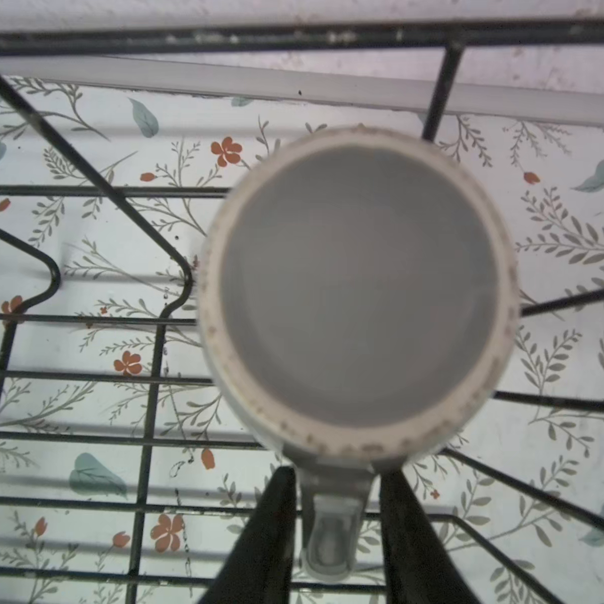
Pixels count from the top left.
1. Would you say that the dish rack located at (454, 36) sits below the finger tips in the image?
No.
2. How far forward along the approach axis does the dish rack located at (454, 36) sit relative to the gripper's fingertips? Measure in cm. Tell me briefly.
The dish rack is 2.5 cm ahead.
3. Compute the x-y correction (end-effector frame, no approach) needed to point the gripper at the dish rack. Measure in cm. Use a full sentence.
2.4 cm to the right and 10.2 cm up should do it.
